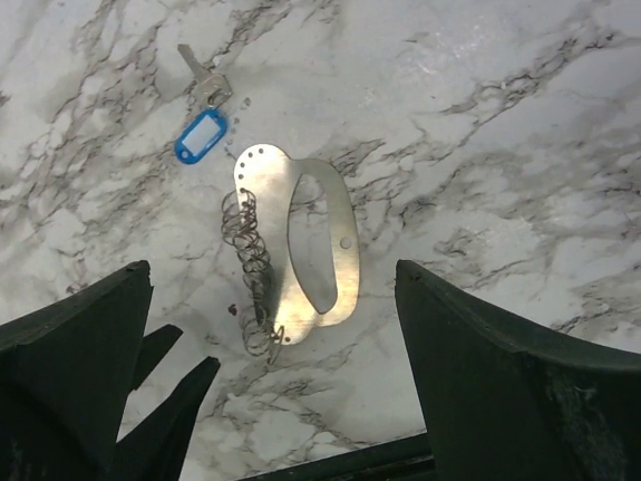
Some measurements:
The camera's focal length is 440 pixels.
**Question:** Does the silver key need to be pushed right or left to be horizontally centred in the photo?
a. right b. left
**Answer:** a

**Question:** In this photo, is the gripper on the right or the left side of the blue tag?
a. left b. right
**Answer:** b

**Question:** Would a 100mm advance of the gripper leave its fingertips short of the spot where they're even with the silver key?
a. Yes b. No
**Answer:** a

